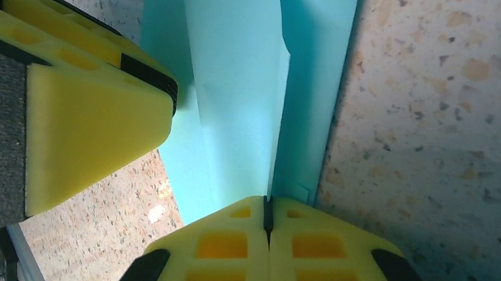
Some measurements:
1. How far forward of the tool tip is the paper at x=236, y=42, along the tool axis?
28 mm
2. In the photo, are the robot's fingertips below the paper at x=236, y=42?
Yes
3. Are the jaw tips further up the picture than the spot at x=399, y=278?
Yes
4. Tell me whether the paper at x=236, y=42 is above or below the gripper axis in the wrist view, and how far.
Up by 43 mm
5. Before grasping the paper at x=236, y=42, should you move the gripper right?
No
